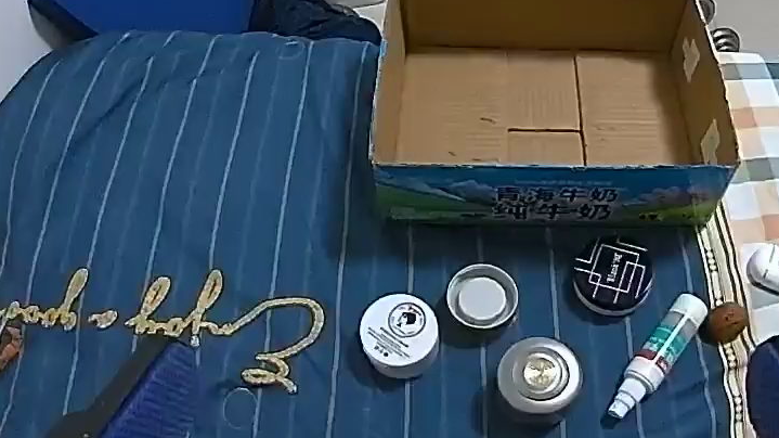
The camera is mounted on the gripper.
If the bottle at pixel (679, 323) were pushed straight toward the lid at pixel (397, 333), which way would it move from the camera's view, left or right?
Left.
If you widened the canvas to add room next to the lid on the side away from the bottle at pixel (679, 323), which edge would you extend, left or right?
Left.
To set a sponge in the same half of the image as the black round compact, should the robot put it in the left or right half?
Right.
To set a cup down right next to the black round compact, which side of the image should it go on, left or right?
Right.
